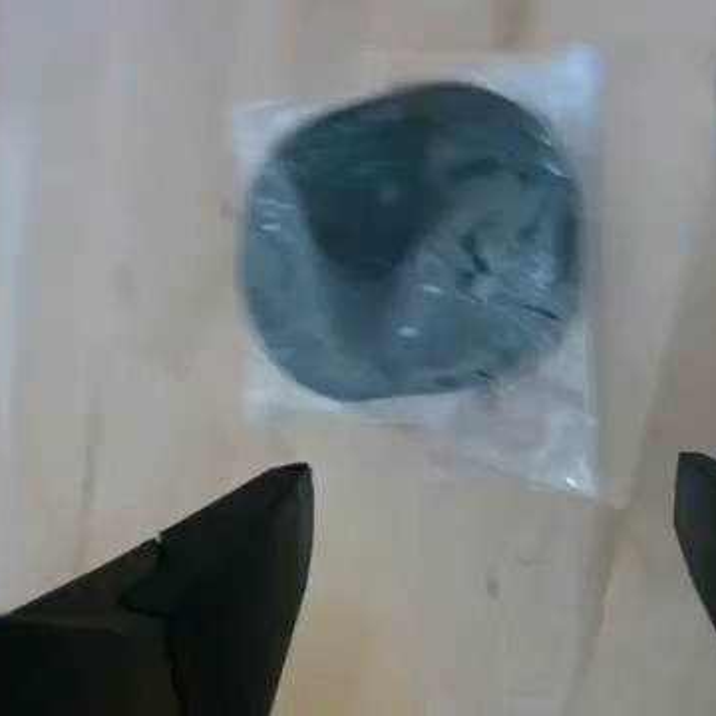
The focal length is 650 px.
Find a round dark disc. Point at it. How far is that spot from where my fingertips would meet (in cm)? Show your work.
Where the fingertips would meet: at (488, 478), depth: about 11.0 cm
Round dark disc: at (408, 267), depth: about 16.4 cm
Forward = object depth - fingertip depth = 16.4 - 11.0 = 5.4 cm
Right of the fingertips: about -1.5 cm
Down from the fingertips: about -4.4 cm
Total distance = sqrt(forward^2 + right^2 + down^2) = sqrt(5.4^2 + (-1.5)^2 + (-4.4)^2) = 7.1 cm
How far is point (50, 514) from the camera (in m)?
0.246
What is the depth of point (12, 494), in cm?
25.8
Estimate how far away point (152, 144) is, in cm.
20.9
